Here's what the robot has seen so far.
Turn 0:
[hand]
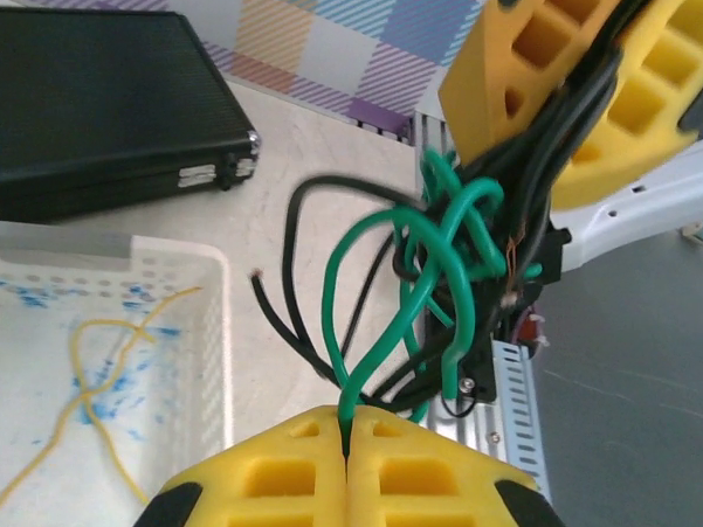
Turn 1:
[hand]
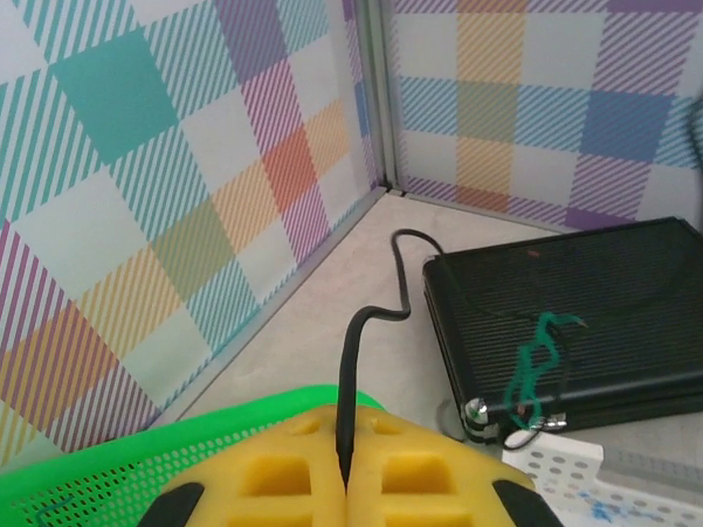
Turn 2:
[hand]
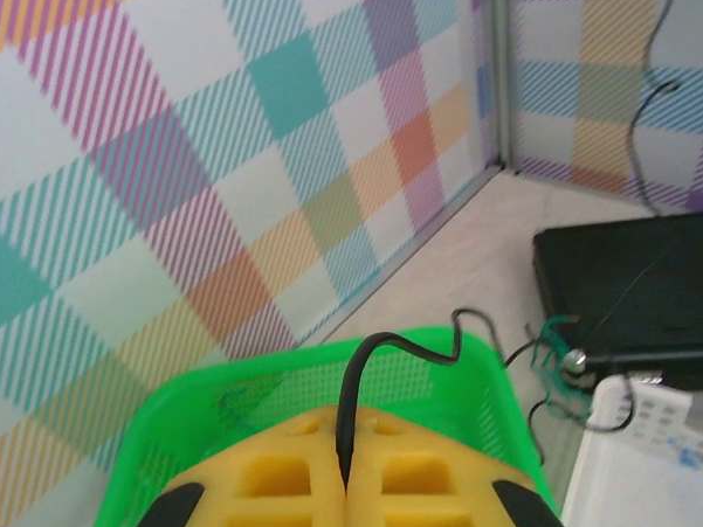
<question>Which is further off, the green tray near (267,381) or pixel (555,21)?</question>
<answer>Pixel (555,21) is deeper.</answer>
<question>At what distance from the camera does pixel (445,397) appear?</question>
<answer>Roughly 48.9 cm from the viewpoint.</answer>
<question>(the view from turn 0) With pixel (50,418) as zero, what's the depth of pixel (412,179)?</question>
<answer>Pixel (412,179) sits 27.9 cm further back.</answer>
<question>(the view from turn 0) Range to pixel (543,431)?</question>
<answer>Close to 44.1 cm.</answer>
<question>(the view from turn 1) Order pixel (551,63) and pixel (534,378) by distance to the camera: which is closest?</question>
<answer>Pixel (534,378).</answer>
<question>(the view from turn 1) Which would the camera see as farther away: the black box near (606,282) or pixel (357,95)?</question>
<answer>I think pixel (357,95).</answer>
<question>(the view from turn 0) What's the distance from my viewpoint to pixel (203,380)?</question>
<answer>Maybe 33.3 cm.</answer>
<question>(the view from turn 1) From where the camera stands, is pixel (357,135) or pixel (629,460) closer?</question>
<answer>Should be pixel (629,460).</answer>
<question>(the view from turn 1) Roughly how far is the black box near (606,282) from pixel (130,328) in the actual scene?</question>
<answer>48.0 cm or so.</answer>
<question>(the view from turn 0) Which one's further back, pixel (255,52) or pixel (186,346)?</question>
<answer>Pixel (255,52) is the more distant one.</answer>
